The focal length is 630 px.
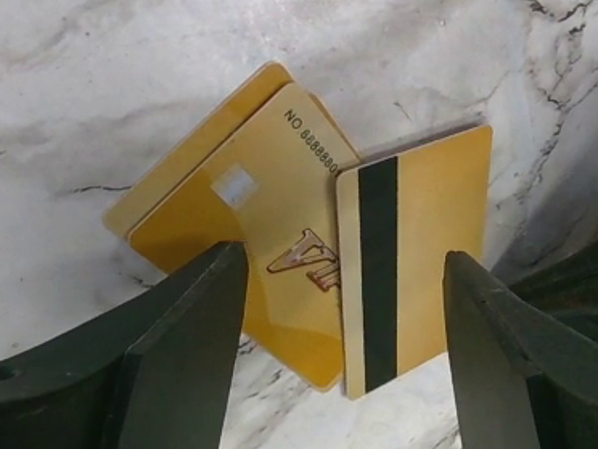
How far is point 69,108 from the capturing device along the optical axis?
5.18 inches

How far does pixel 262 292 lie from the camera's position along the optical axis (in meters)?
0.172

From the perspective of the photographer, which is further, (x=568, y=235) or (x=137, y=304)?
(x=568, y=235)

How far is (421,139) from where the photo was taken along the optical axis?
0.176m

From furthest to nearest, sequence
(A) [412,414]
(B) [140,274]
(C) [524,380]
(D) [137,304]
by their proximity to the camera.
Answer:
(A) [412,414]
(B) [140,274]
(D) [137,304]
(C) [524,380]

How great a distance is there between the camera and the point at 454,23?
164mm

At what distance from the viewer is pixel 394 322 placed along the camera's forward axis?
0.658 feet

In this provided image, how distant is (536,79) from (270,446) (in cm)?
14.1

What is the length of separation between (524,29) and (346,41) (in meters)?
0.060

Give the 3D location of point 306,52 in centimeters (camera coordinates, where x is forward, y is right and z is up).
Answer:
(14.9, 0.2, 4.1)

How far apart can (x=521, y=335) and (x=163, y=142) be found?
0.089 metres

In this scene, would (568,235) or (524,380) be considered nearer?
(524,380)

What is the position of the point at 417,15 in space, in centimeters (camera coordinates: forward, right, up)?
(15.7, 3.0, 5.4)

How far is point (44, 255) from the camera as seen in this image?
0.143m

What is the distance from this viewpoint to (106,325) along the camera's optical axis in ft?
0.326

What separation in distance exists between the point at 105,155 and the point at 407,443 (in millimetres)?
162

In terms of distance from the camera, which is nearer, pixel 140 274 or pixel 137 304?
pixel 137 304

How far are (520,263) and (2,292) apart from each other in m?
0.164

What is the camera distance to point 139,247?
0.492 feet

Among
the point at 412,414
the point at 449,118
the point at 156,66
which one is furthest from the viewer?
the point at 412,414

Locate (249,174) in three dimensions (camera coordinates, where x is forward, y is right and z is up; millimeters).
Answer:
(154, -12, 12)

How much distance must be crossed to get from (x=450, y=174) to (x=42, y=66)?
0.112 m

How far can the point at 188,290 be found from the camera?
0.115 meters
